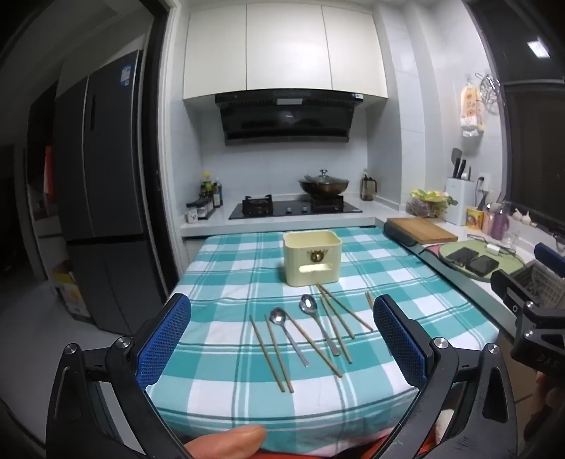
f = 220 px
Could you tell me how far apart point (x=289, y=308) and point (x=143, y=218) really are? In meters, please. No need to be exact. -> about 0.88 meters
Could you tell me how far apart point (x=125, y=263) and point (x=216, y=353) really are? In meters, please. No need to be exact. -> about 0.99 meters
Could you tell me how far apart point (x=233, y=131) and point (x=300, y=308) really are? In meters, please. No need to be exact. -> about 1.22 meters
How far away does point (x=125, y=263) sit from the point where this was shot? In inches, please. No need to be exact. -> about 40 inches
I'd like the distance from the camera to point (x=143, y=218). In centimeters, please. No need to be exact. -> about 95 centimeters
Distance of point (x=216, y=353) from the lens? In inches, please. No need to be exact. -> about 15 inches
